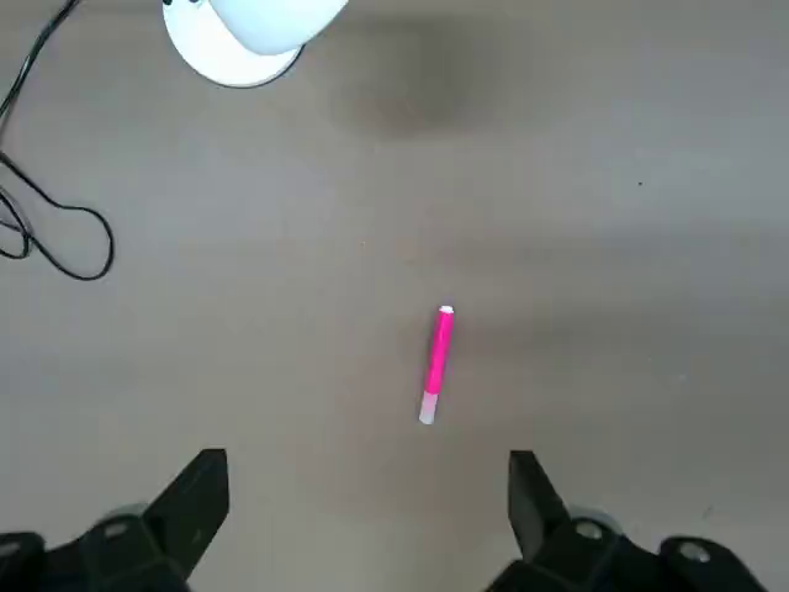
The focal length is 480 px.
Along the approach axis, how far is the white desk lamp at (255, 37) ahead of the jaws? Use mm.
Estimated 98 millimetres.
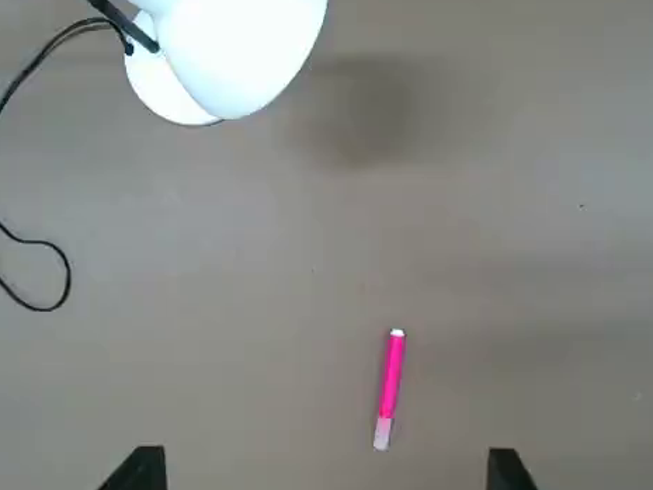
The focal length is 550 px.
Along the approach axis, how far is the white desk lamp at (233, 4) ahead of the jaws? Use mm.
Estimated 155 millimetres.
